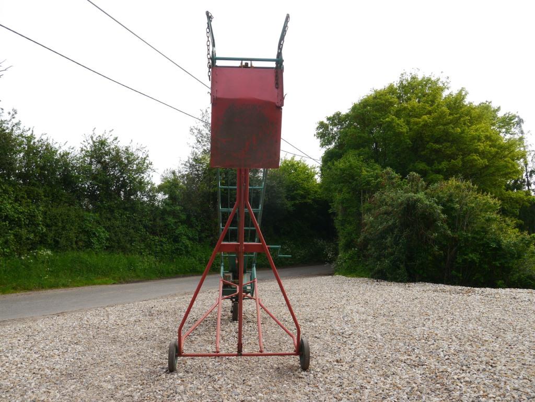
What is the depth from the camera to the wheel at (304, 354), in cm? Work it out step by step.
Opposite edges: (304, 337), (304, 370)
True span parallel to the image plane: about 37.6 cm
Span in the image = 370 - 337 = 33 px
Focal length: about 430 px
Depth = focal length * true span / span in the image = 430 * 37.6 / 33 = 489.9 cm
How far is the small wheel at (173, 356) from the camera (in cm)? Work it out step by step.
Opposite edges: (173, 339), (172, 372)
True span parallel to the image plane: about 37.5 cm
Span in the image = sqrt((173 - 172)^2 + (372 - 339)^2) = 33 px
Depth = focal length * true span / span in the image = 430 * 37.5 / 33 = 488.6 cm
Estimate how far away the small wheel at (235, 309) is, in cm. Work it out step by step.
Opposite edges: (235, 300), (234, 321)
True span parallel to the image plane: about 35.7 cm
Span in the image = sqrt((235 - 234)^2 + (321 - 300)^2) = 21 px
Depth = focal length * true span / span in the image = 430 * 35.7 / 21 = 731.0 cm
